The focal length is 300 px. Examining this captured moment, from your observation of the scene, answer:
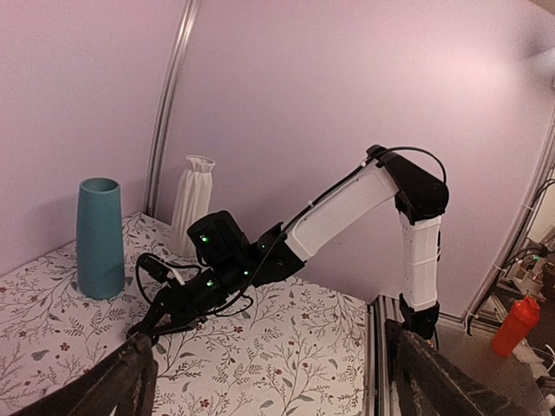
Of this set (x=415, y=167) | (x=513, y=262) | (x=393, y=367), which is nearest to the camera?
(x=415, y=167)

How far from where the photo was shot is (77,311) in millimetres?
422

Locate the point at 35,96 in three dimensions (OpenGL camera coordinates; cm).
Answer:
(-43.2, 19.4, -38.8)

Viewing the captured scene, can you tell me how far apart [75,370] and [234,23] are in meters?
0.831

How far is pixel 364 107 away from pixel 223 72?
37.7 cm

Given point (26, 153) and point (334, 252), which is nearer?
point (26, 153)

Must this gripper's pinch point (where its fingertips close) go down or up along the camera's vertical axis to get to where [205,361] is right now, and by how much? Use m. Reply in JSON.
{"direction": "down", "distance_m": 0.206}

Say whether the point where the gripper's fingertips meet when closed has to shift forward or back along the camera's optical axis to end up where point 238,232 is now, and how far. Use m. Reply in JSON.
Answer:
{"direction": "forward", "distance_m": 0.342}

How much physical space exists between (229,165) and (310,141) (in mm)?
230

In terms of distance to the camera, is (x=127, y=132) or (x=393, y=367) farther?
(x=127, y=132)

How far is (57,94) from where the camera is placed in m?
0.436

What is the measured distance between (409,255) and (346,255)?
0.316 metres

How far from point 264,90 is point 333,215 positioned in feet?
1.433

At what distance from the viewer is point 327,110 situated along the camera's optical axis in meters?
0.683

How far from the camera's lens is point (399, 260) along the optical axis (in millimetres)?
730

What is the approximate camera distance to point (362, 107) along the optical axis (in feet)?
2.161

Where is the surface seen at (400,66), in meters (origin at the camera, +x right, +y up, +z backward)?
(0.297, 0.326, -0.607)

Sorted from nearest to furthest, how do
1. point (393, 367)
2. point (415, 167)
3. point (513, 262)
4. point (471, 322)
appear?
1. point (415, 167)
2. point (393, 367)
3. point (513, 262)
4. point (471, 322)

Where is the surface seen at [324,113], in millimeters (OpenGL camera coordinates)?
(121, 220, -686)

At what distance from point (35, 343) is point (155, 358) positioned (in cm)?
20.4

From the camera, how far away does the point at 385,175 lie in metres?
0.393

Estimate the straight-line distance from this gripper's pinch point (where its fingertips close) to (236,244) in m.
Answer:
0.337

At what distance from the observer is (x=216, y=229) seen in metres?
0.417

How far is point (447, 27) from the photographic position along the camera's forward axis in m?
0.544

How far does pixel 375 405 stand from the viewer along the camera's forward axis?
0.410 metres

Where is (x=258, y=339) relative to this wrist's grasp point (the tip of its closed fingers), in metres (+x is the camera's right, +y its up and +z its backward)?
(-0.030, -0.200, -0.418)

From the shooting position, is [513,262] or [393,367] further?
[513,262]
